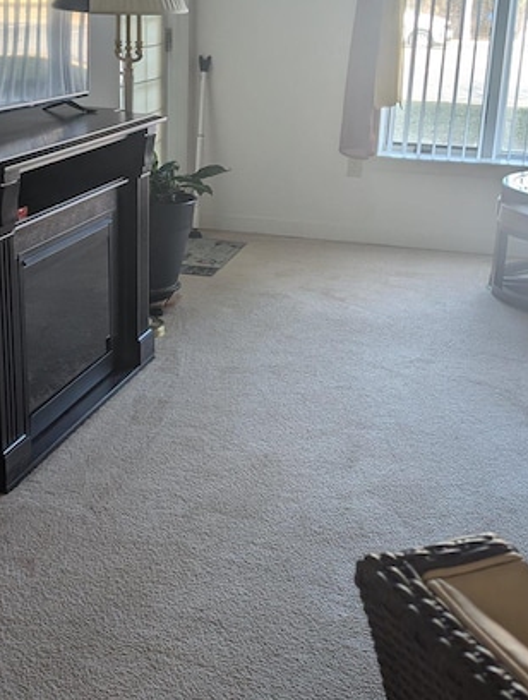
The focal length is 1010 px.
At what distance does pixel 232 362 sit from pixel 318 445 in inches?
29.4

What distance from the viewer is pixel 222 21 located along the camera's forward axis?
5.42 meters

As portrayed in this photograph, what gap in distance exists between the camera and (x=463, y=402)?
11.3 feet

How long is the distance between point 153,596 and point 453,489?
97 cm

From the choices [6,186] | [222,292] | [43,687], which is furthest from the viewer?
[222,292]

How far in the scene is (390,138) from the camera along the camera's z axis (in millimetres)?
5470

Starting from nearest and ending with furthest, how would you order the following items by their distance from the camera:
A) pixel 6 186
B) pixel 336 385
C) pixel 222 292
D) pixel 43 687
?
pixel 43 687
pixel 6 186
pixel 336 385
pixel 222 292

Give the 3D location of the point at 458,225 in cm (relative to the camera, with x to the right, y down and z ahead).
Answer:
(103, -66, 543)

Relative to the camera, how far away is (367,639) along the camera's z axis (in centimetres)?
213

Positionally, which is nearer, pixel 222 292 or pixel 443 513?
pixel 443 513

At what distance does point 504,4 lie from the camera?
5110mm

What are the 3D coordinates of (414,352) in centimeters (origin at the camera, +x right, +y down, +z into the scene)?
(58, 1, 391)

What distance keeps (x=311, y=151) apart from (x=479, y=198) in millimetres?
928

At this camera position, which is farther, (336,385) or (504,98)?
(504,98)

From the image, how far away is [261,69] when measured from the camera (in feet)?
17.9

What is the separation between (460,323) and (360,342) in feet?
1.75

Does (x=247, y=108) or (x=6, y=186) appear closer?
(x=6, y=186)

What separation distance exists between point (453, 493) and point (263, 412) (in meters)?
0.74

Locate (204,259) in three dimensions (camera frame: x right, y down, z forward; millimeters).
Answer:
(-299, -452, 5083)

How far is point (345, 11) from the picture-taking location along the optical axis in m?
5.26

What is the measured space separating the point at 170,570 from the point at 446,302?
2528mm

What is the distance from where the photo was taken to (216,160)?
5664mm

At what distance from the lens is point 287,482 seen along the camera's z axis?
282 centimetres
